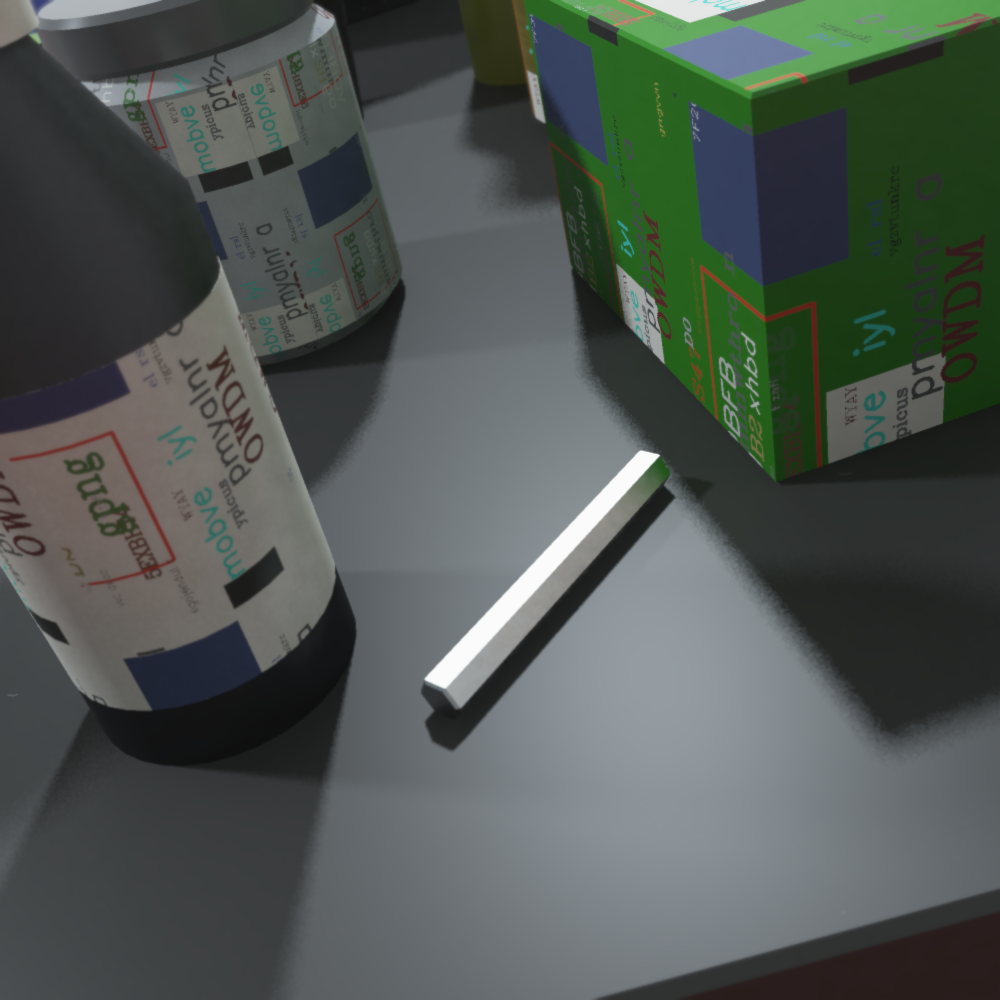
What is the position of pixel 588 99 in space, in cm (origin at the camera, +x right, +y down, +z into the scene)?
(2.1, -9.6, 26.3)

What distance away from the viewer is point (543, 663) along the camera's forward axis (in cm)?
20.1

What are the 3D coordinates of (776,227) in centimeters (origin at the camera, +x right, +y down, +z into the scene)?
(5.0, -4.9, 19.6)

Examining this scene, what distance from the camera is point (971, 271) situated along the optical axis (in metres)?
0.213

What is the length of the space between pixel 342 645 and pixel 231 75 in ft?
0.498

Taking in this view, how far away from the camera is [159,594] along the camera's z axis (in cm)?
17.5

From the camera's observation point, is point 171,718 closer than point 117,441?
No

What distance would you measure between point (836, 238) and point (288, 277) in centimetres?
15.8

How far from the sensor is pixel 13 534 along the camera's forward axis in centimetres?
16.9

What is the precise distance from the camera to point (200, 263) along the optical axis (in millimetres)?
165

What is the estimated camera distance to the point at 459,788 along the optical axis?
0.181m

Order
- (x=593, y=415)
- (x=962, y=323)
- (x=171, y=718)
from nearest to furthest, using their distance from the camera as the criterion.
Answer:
1. (x=171, y=718)
2. (x=962, y=323)
3. (x=593, y=415)

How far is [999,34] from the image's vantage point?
0.617 ft

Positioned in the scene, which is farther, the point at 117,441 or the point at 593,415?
the point at 593,415

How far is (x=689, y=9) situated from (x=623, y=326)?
87 mm

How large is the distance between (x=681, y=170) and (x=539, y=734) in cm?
11.6

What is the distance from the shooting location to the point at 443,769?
185mm
